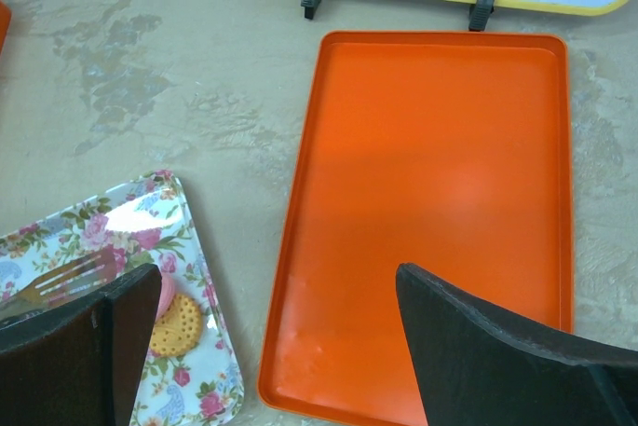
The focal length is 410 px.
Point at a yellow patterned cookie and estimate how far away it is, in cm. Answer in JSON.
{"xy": [179, 325], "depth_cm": 30.5}
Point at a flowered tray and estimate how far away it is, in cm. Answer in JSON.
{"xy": [135, 219], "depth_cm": 35.3}
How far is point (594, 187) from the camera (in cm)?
29.5
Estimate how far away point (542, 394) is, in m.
0.07
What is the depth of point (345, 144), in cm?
34.1
